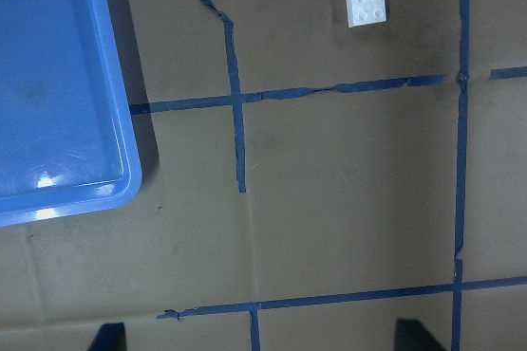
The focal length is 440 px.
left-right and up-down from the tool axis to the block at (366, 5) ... Right: 123 mm and up: 194 mm.
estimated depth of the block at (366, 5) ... 424 mm.
